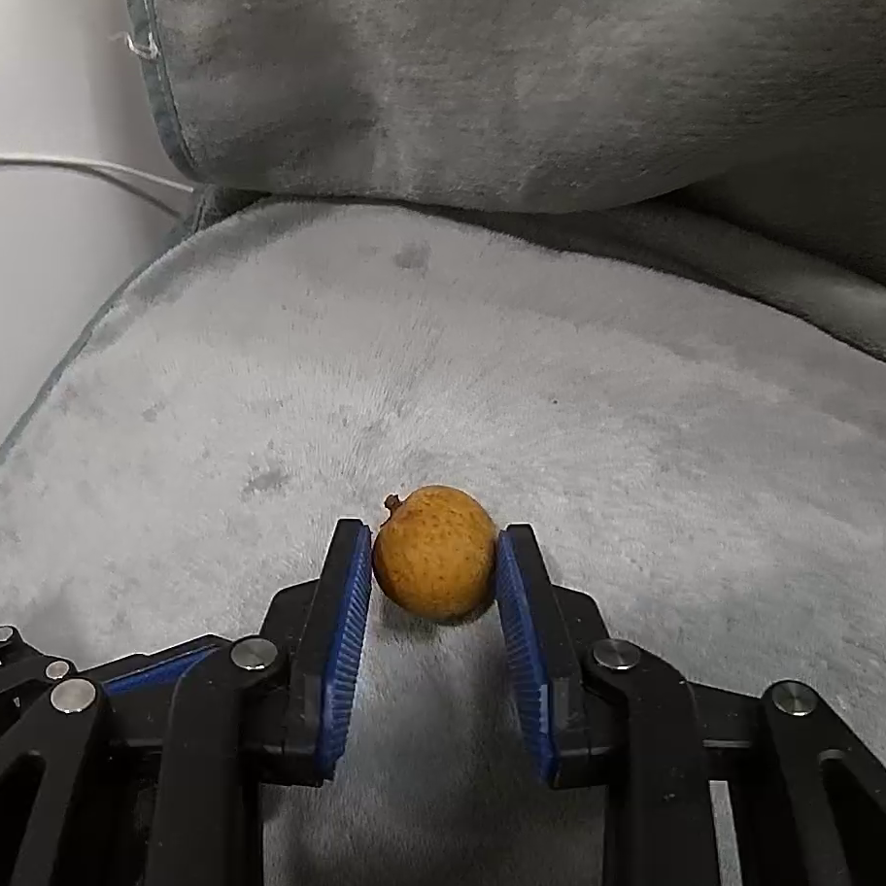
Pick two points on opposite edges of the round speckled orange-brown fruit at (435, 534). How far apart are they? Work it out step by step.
Actual span ≈ 3.0 cm
Edge pixels: (429, 621), (440, 485)
Span in the image = √((440 - 429)² + (621 - 485)²) = 136 px
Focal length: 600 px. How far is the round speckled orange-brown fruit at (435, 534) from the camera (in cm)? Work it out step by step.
Depth = focal length × actual span / span in the image = 600 × 3.0 / 136 = 13.2 cm
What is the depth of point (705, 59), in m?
0.10
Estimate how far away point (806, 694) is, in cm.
6.4
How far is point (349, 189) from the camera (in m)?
0.23
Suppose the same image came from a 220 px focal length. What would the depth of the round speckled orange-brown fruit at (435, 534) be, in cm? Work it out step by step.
Depth = focal length × actual span / span in the image = 220 × 3.0 / 136 = 4.9 cm
